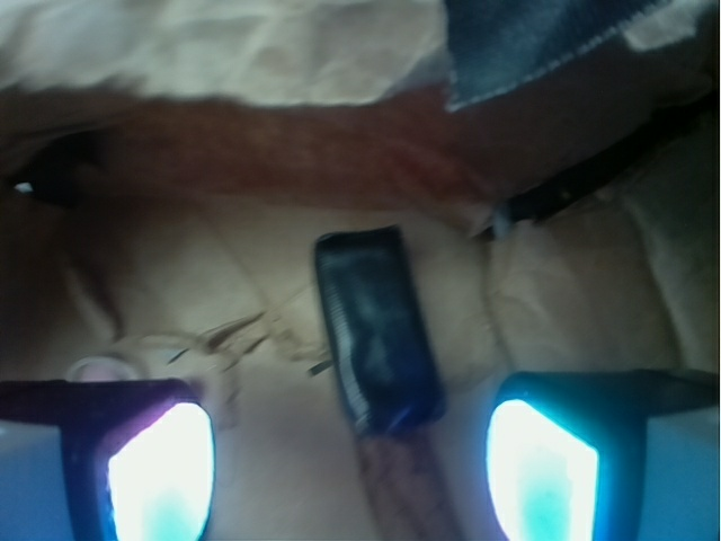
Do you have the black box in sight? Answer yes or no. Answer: yes
